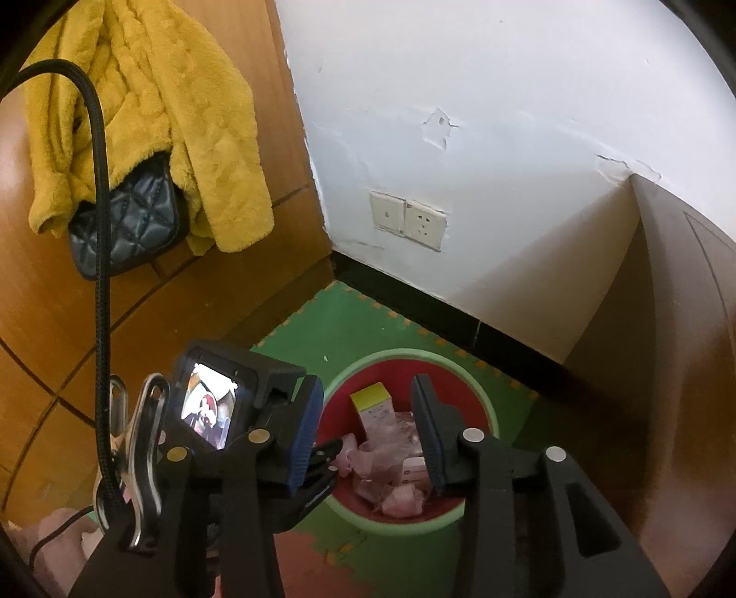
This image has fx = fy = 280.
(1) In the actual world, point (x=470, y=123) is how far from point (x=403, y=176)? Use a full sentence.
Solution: The Euclidean distance from point (x=470, y=123) to point (x=403, y=176) measures 6.8 in.
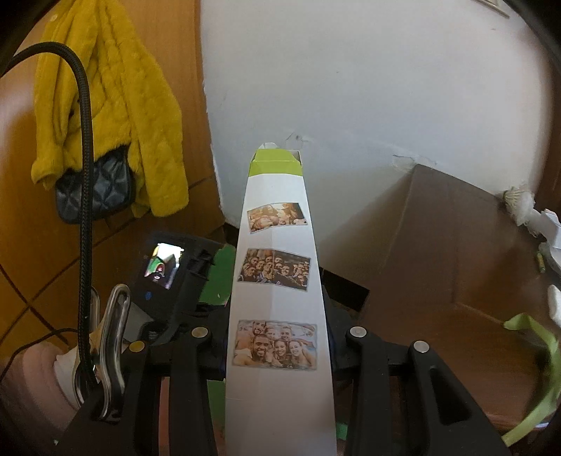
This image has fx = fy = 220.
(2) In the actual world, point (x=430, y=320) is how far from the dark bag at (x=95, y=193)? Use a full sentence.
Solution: The Euclidean distance from point (x=430, y=320) to the dark bag at (x=95, y=193) measures 22.7 in.
